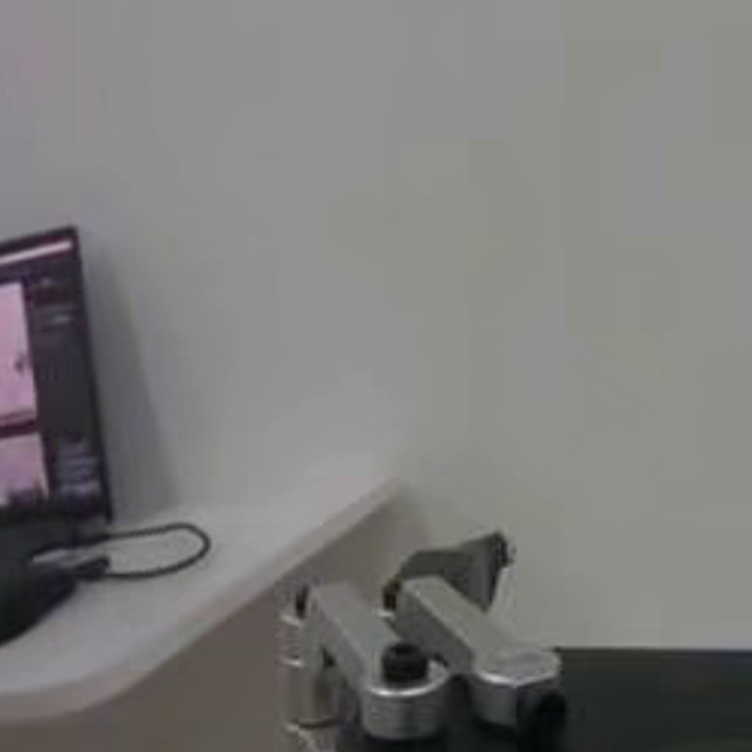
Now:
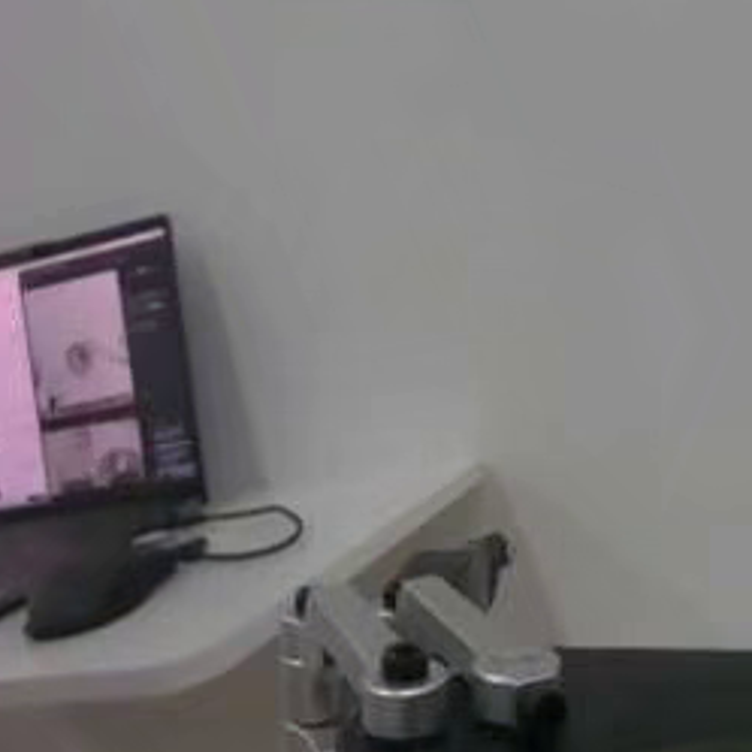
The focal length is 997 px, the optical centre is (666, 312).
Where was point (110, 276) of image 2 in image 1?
[13, 288]
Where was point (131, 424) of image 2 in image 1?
[33, 440]
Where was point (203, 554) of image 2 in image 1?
[105, 573]
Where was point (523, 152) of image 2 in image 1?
[441, 168]
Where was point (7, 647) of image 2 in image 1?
out of view
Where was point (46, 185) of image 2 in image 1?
out of view
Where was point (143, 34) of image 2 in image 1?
[52, 42]
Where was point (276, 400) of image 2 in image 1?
[187, 415]
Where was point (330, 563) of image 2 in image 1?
[236, 580]
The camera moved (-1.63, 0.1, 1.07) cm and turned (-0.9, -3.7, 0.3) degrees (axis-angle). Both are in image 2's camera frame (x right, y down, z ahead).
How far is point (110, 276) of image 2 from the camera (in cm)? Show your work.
Same point in image 1: (13, 288)
Lens distortion: too large to triangulate
Estimated depth ≈ 87.2 cm
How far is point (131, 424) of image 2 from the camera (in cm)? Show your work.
Same point in image 1: (33, 440)
Lens distortion: small
Corrected for the turn = (33, 440) rotated by (0.9, 3.7, -0.3) degrees = (122, 423)
Disparity in x = 122 - 131 = -9 px, too small to triangulate
Estimated depth ≈ 86.6 cm
